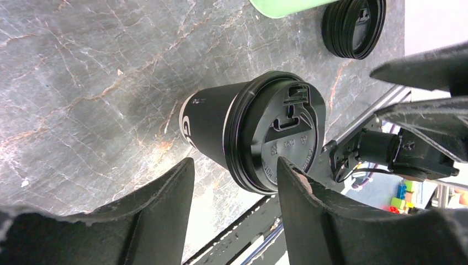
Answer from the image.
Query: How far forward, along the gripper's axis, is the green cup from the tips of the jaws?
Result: 204 mm
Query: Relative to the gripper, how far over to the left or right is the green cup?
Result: 44 mm to the right
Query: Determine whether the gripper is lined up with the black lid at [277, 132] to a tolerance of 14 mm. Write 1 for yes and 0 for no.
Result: 0
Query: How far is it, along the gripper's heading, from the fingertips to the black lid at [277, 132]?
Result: 17 mm
